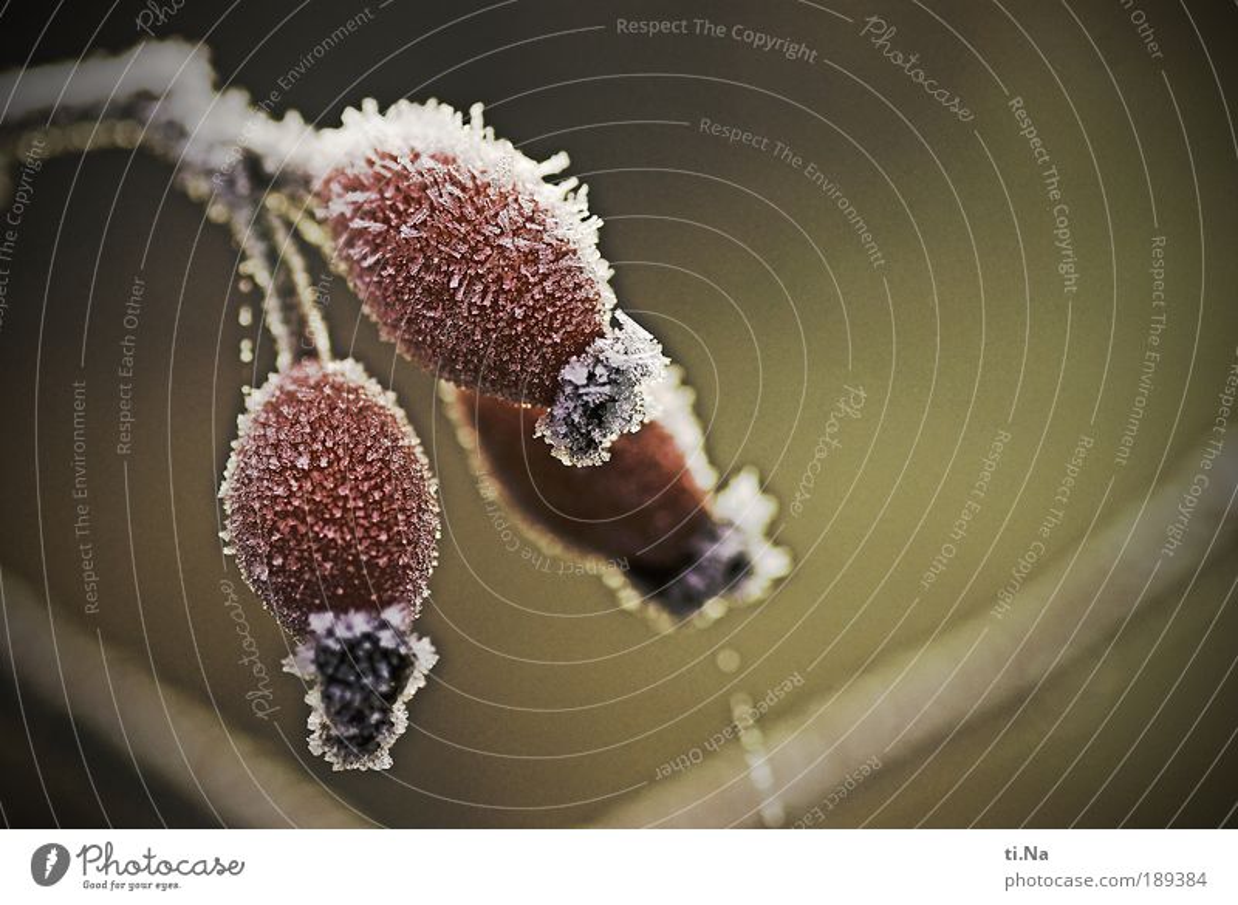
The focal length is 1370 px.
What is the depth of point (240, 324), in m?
0.105
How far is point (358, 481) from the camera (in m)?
0.073
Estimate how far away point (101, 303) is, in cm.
10.5
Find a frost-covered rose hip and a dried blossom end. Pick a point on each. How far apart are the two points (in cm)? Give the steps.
Frost-covered rose hip: at (338, 545), depth ≈ 7.2 cm
Dried blossom end: at (359, 684), depth ≈ 7.3 cm
Offset in the image plane ≈ 0.8 cm
Depth offset = 7.3 - 7.2 = 0.1 cm
Straight-line distance = √(offset in the image plane² + depth offset²) = √(0.8² + 0.1²) = 0.8 cm
